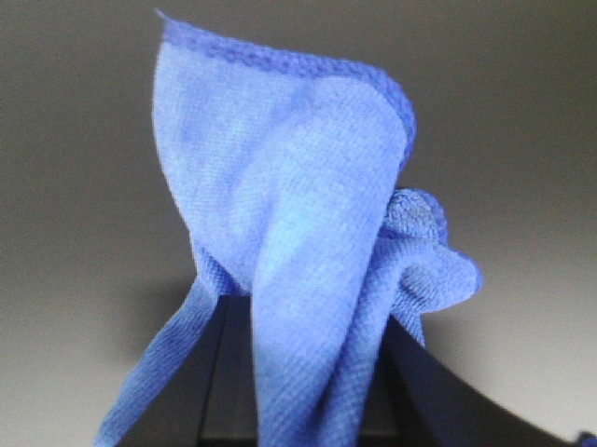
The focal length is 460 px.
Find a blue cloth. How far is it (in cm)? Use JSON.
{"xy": [284, 146], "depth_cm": 10.6}
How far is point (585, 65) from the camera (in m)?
0.162
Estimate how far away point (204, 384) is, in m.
0.080
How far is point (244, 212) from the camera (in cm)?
11.5
